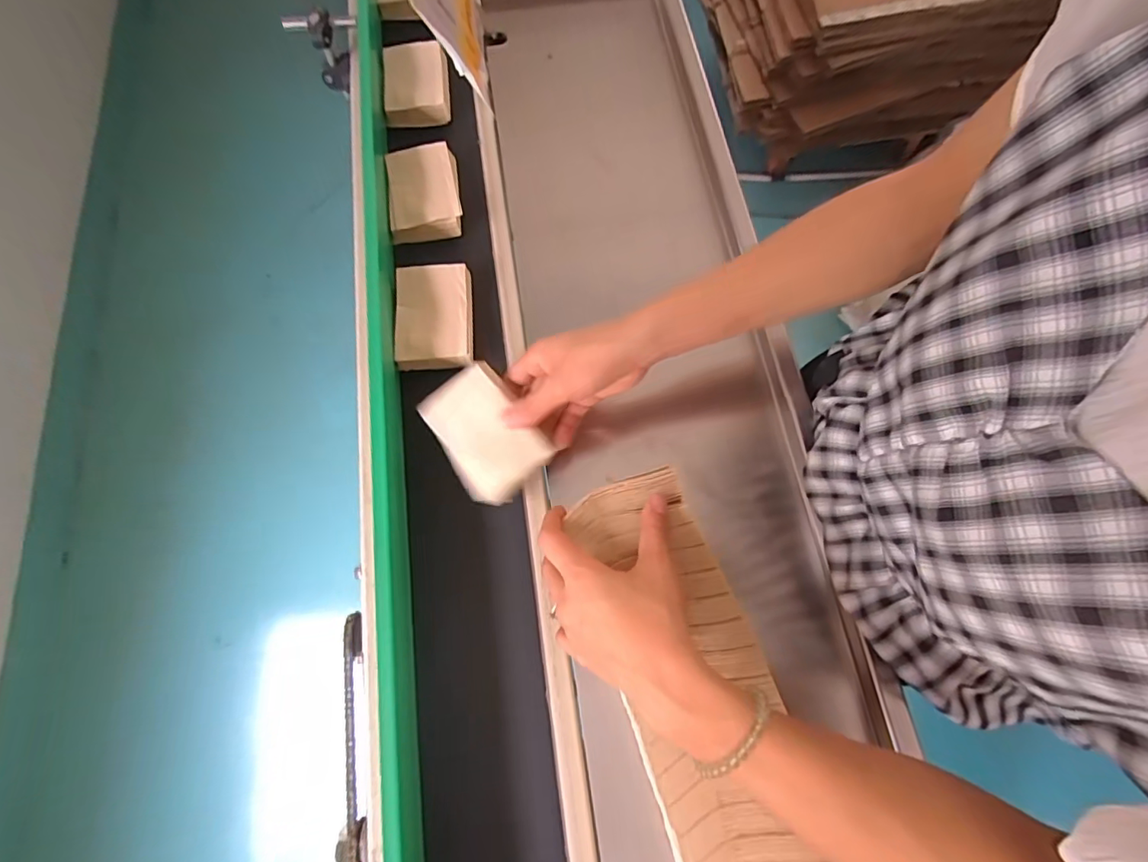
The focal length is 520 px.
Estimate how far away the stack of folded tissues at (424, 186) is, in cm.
56.1
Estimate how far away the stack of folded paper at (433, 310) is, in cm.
50.6
